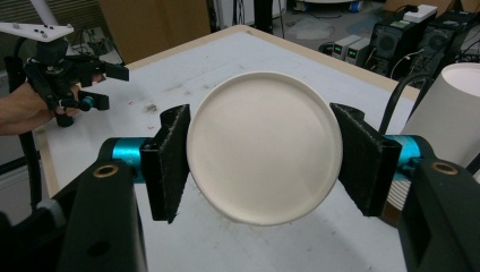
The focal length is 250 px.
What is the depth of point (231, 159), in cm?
9.3
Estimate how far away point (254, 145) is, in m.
0.093
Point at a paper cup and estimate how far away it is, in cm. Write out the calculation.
Position in the image: (264, 147)
Endpoints: (187, 148), (341, 148)
Size in pixels = 341 - 187 = 154 px
Actual size ~ 5.7 cm
Depth = focal length * actual size / size in pixels = 250 * 5.7 / 154 = 9.3 cm
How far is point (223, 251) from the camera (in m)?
0.250
